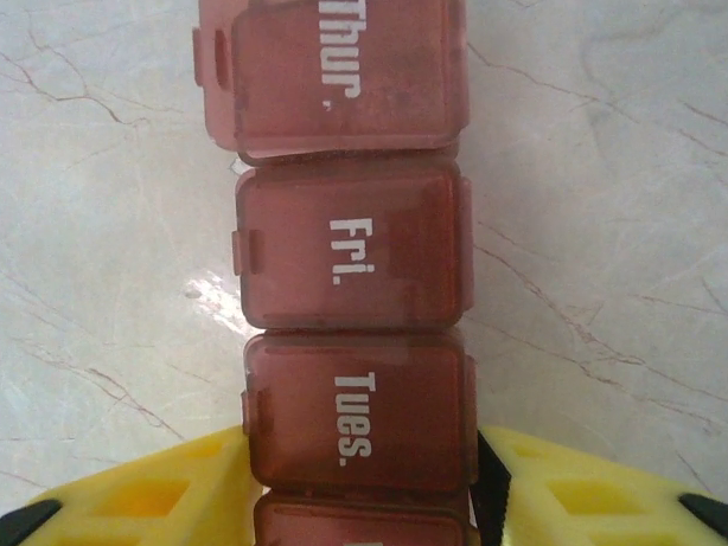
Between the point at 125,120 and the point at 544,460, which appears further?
the point at 125,120

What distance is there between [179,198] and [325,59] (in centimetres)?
5.7

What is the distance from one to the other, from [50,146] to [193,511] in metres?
0.106

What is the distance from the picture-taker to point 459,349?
0.254 ft

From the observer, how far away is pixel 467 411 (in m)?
0.078

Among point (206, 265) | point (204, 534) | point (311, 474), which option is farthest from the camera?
point (206, 265)

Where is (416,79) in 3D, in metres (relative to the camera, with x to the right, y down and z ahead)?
(0.008, -0.029, 0.071)

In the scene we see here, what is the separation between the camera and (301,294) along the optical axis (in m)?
0.079

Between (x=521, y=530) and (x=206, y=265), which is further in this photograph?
(x=206, y=265)

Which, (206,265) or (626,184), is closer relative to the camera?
(626,184)

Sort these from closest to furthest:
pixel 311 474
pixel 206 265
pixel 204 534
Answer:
1. pixel 204 534
2. pixel 311 474
3. pixel 206 265

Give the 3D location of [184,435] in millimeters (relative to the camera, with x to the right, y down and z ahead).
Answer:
(-46, 41, 117)

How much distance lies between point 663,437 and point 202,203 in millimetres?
109

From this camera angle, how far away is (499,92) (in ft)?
0.299

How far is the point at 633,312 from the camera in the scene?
89 millimetres

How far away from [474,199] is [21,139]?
4.67 inches

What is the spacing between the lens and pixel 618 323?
0.294 ft

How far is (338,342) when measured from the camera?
79 mm

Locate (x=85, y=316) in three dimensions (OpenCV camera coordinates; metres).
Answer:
(-0.074, 0.012, 0.122)

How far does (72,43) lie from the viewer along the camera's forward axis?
115 mm

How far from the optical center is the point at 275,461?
82 millimetres

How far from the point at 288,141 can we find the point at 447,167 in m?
0.026
